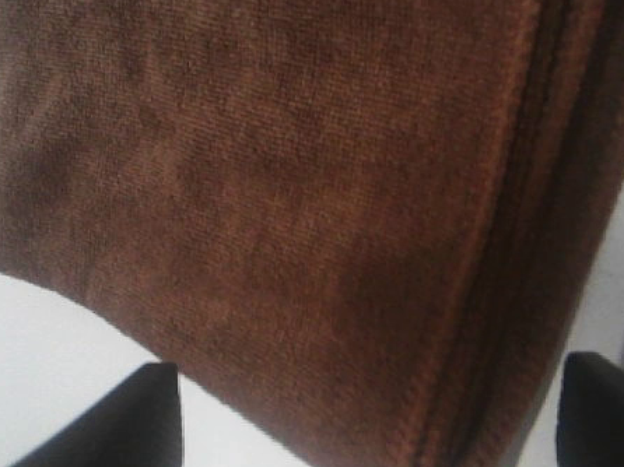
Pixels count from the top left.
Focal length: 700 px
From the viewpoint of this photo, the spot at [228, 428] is 0.206 m away.
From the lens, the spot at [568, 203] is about 0.130 m away.
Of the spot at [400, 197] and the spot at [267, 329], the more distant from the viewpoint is the spot at [267, 329].
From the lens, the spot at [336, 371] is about 0.150 m away.
